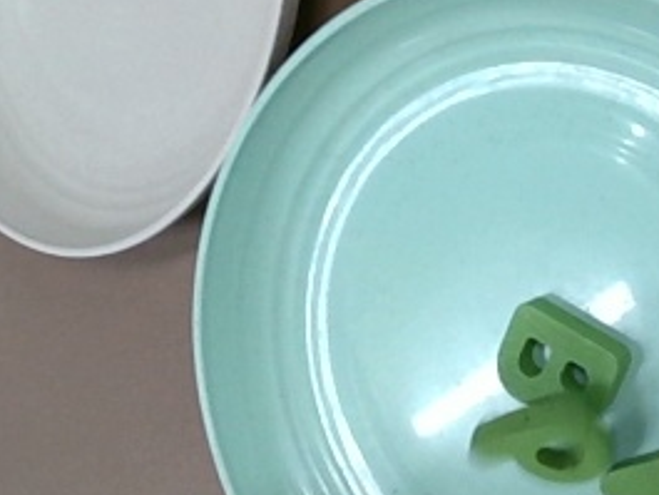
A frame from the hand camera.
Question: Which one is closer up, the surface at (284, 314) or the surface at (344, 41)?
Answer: The surface at (344, 41)

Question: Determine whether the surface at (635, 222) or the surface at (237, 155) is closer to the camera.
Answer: The surface at (635, 222)

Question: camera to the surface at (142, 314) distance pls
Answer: Approx. 13.9 inches

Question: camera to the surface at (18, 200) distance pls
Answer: Approx. 14.2 inches

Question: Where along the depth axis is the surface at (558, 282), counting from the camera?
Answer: Approx. 9.6 inches

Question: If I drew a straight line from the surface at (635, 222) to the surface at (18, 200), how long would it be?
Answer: Approx. 8.9 inches

